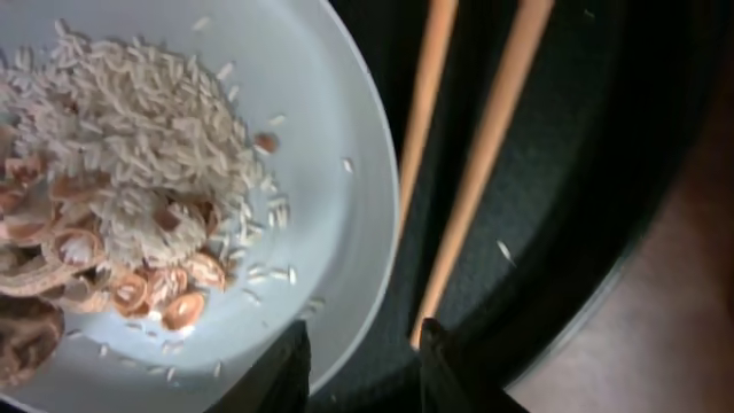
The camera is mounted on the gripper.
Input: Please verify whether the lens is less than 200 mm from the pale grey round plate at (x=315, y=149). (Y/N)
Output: Y.
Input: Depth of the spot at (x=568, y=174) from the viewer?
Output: About 127 mm.
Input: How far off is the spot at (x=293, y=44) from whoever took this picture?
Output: About 121 mm.
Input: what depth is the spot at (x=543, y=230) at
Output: About 133 mm.
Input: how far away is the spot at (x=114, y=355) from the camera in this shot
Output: About 157 mm.
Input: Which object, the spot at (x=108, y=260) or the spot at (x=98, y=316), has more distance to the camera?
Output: The spot at (x=98, y=316).
